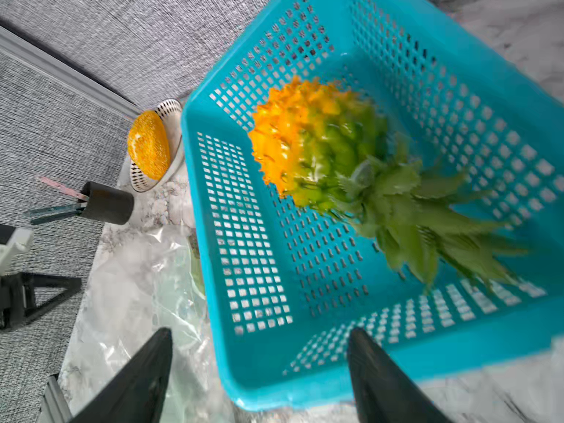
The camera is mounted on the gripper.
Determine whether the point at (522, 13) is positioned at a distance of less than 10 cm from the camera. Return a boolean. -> False
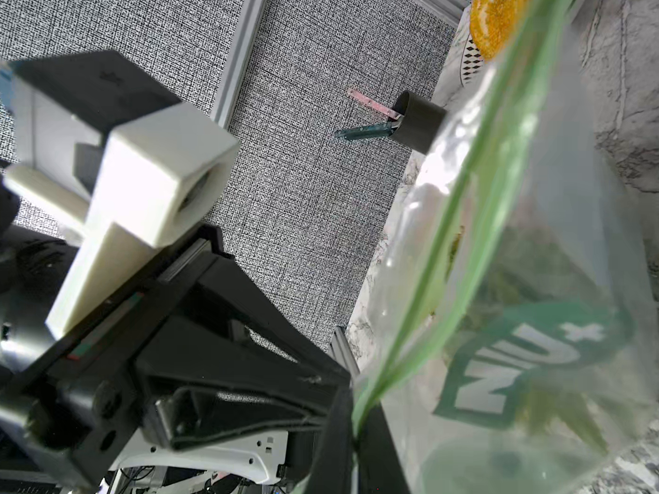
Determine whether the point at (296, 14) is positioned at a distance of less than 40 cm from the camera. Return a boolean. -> False
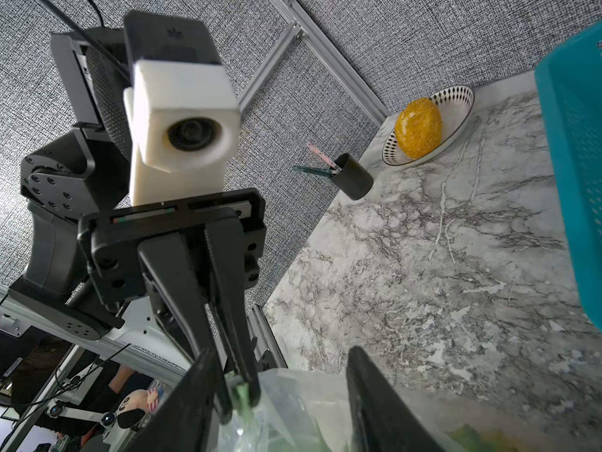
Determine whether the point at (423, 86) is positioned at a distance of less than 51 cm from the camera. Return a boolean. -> False
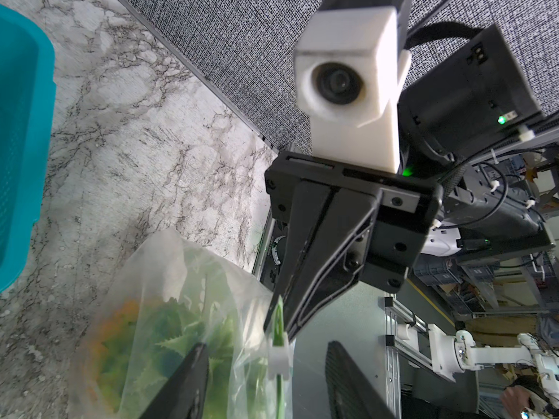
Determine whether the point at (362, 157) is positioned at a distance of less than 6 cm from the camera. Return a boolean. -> False
